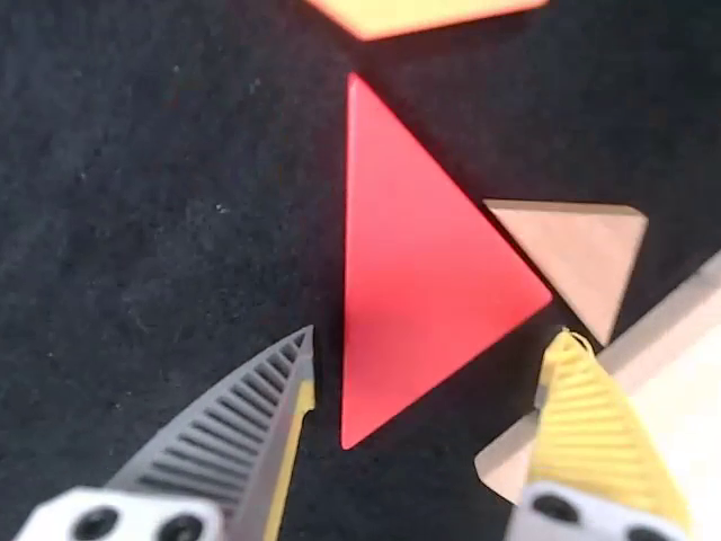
From the spot at (270, 360), how far is the red triangle at (417, 272) in centimeters?
Approximately 4.0 centimeters
Where along the depth axis is the red triangle at (417, 272), counting from the camera in centimeters?
Approximately 12.1 centimeters
Give an estimate of the distance between the spot at (71, 523) and the spot at (554, 95). (in centimeters)
Approximately 11.3 centimeters
